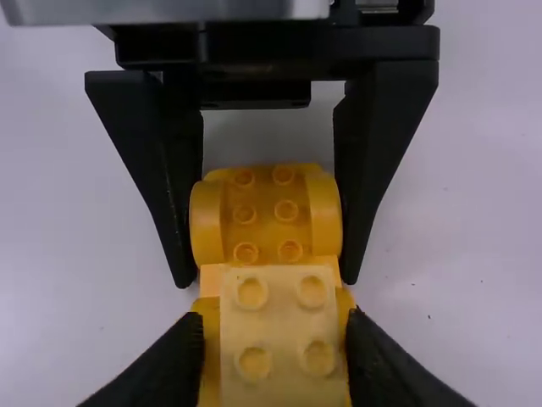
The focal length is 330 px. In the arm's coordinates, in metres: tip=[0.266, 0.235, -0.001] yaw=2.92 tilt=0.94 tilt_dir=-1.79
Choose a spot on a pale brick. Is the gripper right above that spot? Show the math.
Pale brick: at (284, 326)
Spot straight below the gripper: (274, 329)
Error right in the image ≈ 0.002 m
Error up in the image ≈ -0.002 m
Image right, in the arm's axes = (cos(yaw), sin(yaw)) = (cos(2.92), sin(2.92)) = (-0.976, 0.220)
Image up, in the arm's axes = (-sin(yaw), cos(yaw)) = (-0.220, -0.976)
Move = error right × image right + error up × image up = 0.002 × (-0.976, 0.220) + (-0.002) × (-0.220, -0.976) = (-0.002, 0.002) m
Target = tip + move = (0.266, 0.235) + (-0.002, 0.002) = (0.264, 0.237) m
Length of the move = √((-0.002)² + 0.002²) = 0.003 m
Lined up (within 0.02 m)? 0.003 < 0.02, so yes
